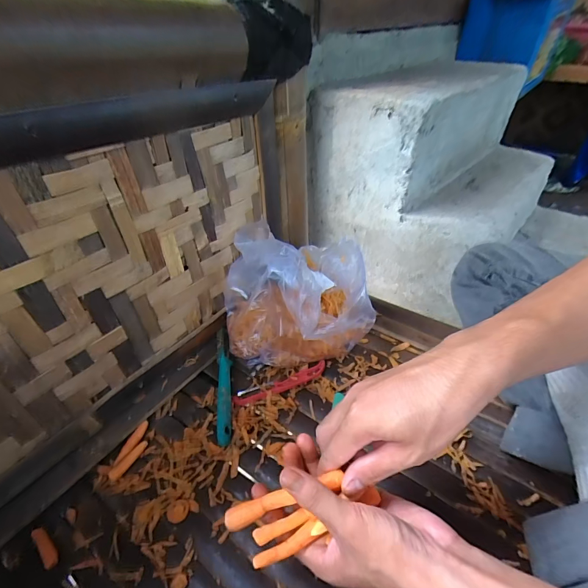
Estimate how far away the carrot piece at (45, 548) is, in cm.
33.5
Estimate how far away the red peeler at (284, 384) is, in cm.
46.4
